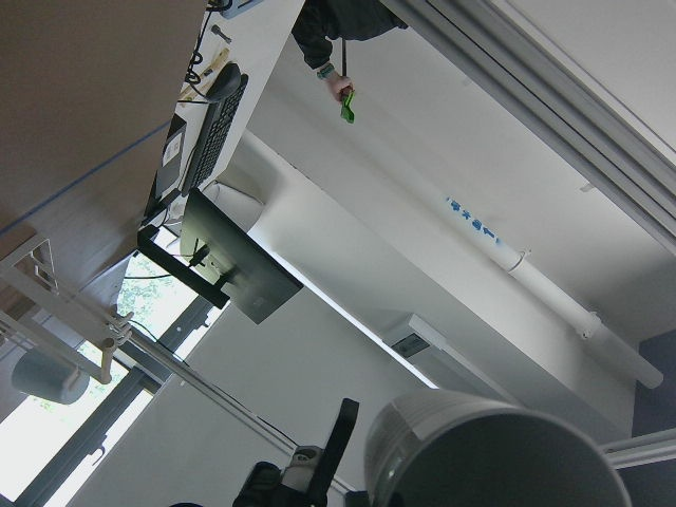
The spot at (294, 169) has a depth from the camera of 2.43 metres.
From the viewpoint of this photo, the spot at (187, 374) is 1.34 metres away.
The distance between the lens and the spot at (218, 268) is 1.27 metres.
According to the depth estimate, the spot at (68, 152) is 0.58 metres from the camera.
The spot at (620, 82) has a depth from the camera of 2.23 metres.
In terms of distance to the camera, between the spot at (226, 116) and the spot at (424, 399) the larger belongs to the spot at (226, 116).
